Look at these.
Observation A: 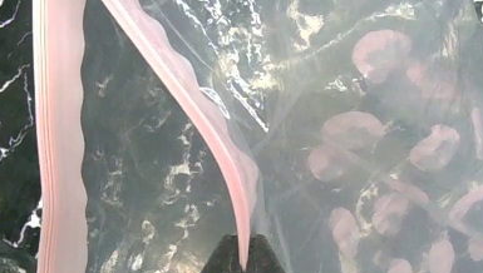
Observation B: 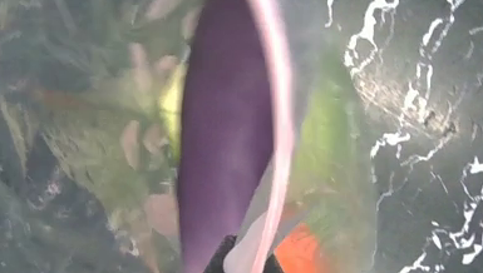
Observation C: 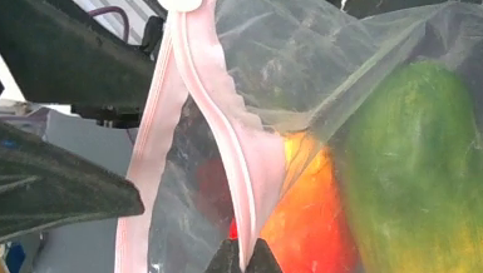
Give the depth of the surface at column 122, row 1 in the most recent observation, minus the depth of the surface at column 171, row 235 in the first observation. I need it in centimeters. 37.0 cm
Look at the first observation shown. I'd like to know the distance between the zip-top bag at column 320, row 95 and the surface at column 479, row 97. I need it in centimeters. Around 11.3 cm
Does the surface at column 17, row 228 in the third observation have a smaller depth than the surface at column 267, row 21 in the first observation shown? Yes
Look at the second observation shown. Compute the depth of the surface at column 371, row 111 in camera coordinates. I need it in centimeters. Around 48.4 cm
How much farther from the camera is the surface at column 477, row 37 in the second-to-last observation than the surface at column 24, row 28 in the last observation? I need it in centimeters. 25.0 cm
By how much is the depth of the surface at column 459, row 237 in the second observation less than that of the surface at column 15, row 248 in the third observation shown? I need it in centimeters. 46.0 cm
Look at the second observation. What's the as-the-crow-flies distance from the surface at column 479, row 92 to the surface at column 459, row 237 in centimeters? Around 13.1 cm
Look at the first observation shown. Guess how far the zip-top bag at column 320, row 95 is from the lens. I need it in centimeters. Around 38.6 cm
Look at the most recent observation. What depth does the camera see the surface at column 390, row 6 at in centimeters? Around 47.8 cm
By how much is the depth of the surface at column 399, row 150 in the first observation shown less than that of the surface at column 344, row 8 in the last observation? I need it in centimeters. 12.6 cm
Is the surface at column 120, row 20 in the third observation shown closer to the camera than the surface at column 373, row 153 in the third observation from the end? No
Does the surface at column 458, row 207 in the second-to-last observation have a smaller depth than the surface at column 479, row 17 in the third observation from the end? No
